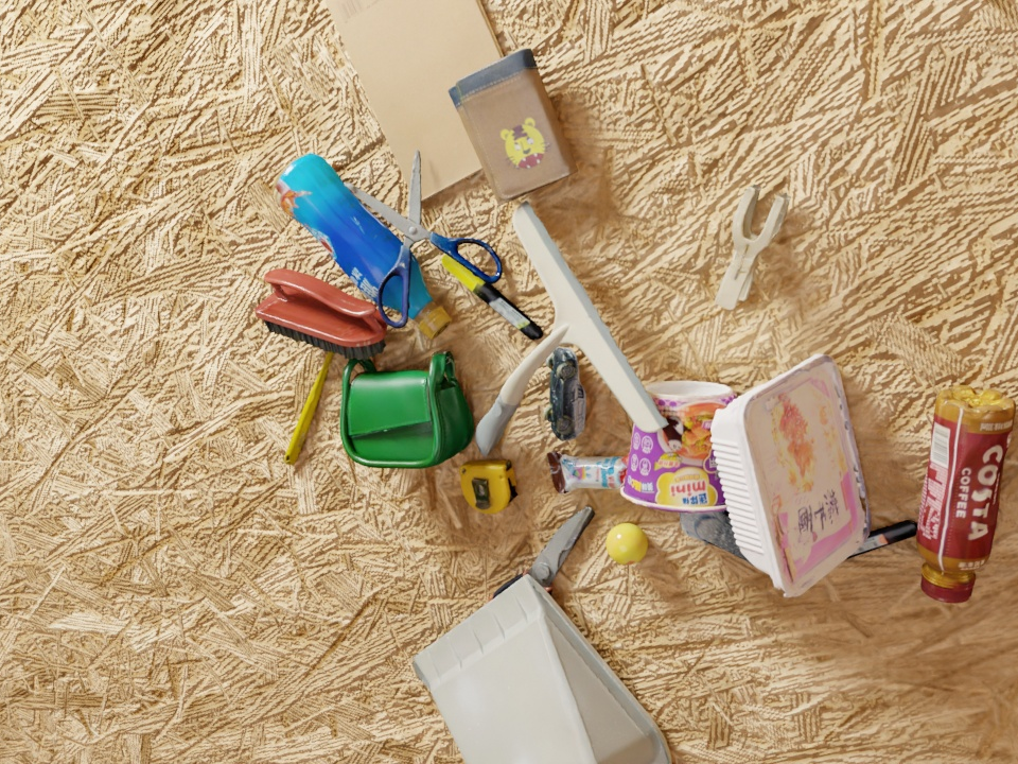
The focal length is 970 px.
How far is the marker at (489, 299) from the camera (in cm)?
94.3
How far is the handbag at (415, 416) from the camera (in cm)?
100.4
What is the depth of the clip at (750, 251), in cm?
80.5
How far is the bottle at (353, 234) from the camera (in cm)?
95.9
